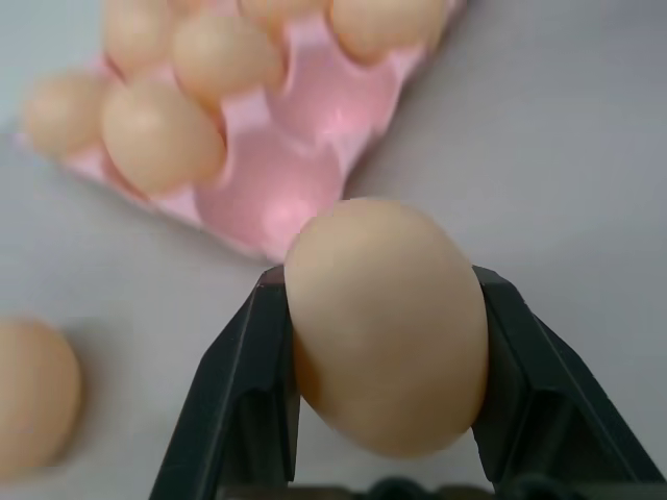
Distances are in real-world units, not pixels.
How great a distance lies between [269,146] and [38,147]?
0.091 metres

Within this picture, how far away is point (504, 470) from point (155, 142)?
13.8cm

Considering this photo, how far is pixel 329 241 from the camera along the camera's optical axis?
0.074 metres

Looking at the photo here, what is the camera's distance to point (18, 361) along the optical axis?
0.117 m

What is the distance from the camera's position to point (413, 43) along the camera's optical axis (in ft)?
0.517

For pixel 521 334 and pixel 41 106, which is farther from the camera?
pixel 41 106

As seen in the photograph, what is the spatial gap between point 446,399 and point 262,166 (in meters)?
0.114

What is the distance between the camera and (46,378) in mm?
119

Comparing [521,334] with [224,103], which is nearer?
[521,334]

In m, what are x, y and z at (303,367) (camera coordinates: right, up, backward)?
(-0.005, -0.021, -0.073)

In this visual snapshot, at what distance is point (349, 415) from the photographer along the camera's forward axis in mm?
71

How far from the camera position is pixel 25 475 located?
12.4cm

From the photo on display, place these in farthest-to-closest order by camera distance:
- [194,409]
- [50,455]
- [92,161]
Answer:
[92,161] → [50,455] → [194,409]

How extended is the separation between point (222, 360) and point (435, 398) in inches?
1.41

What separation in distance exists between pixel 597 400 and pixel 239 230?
116 millimetres

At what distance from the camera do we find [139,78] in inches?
6.91

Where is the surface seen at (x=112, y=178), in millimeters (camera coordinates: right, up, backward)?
(-81, 27, -150)

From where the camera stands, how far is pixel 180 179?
0.145 m

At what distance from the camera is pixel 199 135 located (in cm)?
14.7

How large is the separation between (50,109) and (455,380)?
16.9 centimetres

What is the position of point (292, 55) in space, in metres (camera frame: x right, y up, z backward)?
(-0.016, 0.079, -0.165)

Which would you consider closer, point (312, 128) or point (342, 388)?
point (342, 388)

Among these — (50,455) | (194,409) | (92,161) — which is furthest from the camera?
(92,161)
